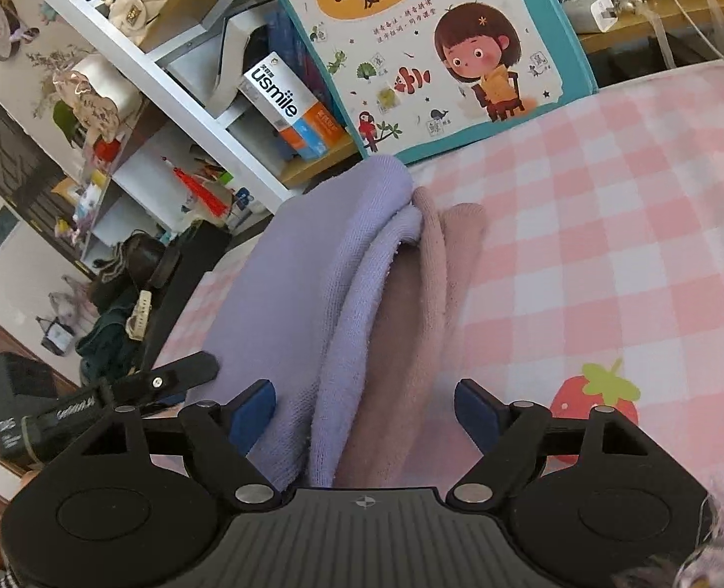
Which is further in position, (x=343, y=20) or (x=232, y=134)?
(x=232, y=134)

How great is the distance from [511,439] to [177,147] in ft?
3.207

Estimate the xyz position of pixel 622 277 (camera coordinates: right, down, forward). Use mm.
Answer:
(118, -8, 139)

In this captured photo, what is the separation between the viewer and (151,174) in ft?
2.462

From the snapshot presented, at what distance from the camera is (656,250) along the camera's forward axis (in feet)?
0.430

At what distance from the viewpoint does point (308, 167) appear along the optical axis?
459 mm

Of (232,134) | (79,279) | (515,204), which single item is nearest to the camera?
(515,204)

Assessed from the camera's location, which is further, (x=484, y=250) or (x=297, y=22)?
(x=297, y=22)

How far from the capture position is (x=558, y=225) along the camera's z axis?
0.605 feet

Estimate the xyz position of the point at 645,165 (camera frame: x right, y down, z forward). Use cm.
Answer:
(16.5, -7.5, 16.0)

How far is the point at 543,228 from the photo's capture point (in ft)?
0.627

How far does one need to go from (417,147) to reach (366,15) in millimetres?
142

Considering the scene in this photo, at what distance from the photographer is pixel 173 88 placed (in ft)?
1.258

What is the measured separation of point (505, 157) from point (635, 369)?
19.6cm

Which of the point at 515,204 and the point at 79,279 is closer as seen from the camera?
the point at 515,204

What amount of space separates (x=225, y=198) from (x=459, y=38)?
0.490m

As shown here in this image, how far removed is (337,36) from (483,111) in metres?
0.166

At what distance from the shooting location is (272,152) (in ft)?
1.652

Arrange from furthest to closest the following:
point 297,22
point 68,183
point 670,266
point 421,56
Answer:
1. point 68,183
2. point 297,22
3. point 421,56
4. point 670,266

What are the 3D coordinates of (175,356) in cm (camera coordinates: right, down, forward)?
(-26.6, 8.9, 47.9)

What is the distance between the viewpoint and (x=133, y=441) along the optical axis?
0.215 feet

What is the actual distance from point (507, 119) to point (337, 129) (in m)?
0.239

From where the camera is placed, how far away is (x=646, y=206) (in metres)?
0.147
